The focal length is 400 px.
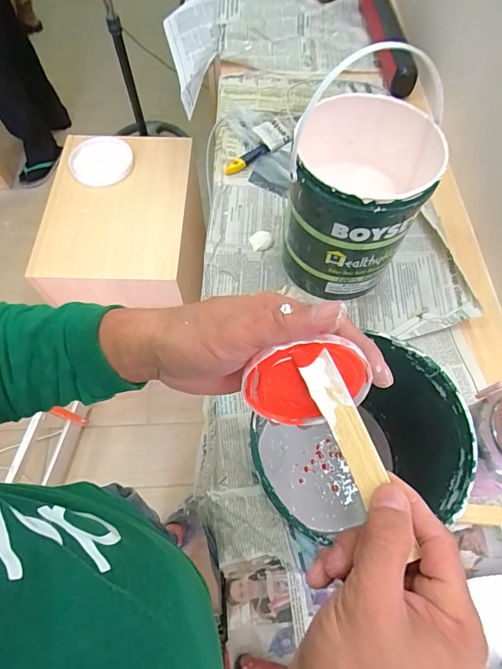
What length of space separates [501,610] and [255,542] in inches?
10.55

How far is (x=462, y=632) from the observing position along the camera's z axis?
7.45 inches

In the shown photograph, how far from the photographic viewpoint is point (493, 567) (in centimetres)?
45.3

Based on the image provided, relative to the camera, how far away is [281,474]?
0.473 meters

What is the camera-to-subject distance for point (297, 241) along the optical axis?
530 mm

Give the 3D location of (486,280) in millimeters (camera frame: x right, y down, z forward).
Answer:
(369, -84, 623)

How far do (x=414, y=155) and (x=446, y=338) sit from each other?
0.253 meters

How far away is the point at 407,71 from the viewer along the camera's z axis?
77.4 centimetres

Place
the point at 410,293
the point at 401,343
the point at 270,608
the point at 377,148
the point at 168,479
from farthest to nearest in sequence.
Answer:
the point at 168,479 > the point at 410,293 > the point at 377,148 > the point at 270,608 > the point at 401,343

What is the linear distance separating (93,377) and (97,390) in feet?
0.044

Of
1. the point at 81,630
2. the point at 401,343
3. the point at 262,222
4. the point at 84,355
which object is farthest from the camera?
the point at 262,222

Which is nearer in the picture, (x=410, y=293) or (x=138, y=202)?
(x=410, y=293)

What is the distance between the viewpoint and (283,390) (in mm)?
250

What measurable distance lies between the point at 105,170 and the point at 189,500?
1.018 m

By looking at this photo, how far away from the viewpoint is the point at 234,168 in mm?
713

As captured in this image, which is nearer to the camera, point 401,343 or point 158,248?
point 401,343

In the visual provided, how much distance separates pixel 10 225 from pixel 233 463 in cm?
177.0

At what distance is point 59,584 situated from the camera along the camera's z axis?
216 millimetres

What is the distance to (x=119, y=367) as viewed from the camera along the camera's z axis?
277mm

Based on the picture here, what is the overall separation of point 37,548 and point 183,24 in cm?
119.1

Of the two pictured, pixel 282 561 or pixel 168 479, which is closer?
pixel 282 561

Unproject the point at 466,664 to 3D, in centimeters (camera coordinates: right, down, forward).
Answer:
(9.8, 15.1, 18.1)

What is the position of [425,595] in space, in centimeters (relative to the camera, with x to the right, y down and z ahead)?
(8.9, 13.4, 20.4)
